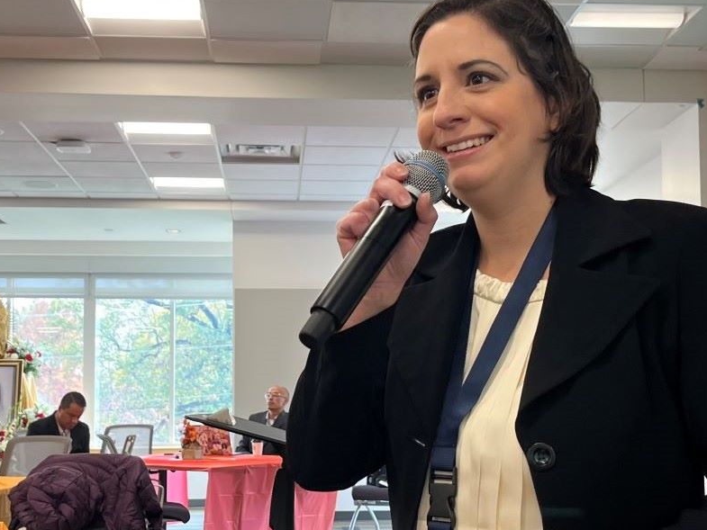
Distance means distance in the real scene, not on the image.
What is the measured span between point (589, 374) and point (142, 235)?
12.9 metres

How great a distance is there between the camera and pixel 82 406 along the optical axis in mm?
8796

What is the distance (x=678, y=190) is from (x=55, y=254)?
32.4 ft

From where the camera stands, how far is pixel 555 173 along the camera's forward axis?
1121 millimetres

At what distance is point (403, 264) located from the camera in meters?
1.16

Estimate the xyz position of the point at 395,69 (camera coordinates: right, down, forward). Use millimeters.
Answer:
(309, -1429, 6872)

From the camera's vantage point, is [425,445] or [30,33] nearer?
[425,445]

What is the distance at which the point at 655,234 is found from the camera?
1.00 meters

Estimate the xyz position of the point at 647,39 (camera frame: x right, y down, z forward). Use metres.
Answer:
(1.98, -1.52, 6.35)

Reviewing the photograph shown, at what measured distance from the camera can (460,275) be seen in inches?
44.6

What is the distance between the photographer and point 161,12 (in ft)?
19.6

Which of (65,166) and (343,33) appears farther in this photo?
(65,166)

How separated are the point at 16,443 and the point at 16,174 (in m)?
3.38

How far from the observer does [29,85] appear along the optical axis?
259 inches

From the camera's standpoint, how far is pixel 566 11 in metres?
5.85

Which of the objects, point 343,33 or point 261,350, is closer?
point 343,33

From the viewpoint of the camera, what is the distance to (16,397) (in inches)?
449

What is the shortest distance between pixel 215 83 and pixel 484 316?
5902 mm

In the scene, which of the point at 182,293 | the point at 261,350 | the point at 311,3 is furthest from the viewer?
the point at 182,293

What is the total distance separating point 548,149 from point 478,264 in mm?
163

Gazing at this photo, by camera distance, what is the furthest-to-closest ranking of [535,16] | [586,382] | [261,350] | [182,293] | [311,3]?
1. [182,293]
2. [261,350]
3. [311,3]
4. [535,16]
5. [586,382]

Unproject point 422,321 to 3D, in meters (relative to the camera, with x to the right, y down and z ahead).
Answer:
(0.08, 0.07, 1.10)

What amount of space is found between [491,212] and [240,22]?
518 centimetres
